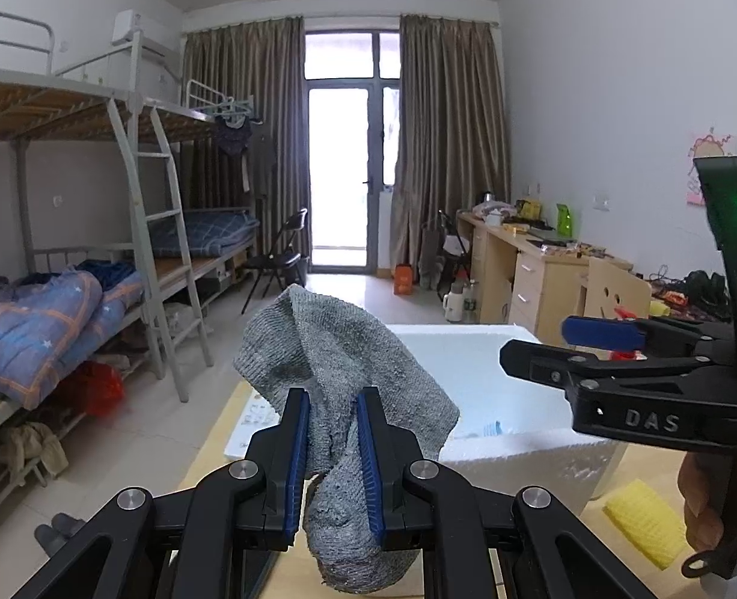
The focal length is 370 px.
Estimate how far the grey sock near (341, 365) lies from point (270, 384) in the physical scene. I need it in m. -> ~0.029m
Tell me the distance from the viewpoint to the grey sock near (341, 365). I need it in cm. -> About 11.9cm.
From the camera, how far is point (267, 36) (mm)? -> Close to 2910mm.
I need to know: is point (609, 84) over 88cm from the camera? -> Yes
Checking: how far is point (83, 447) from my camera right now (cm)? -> Roughly 111.9cm.
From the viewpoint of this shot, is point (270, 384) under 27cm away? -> Yes
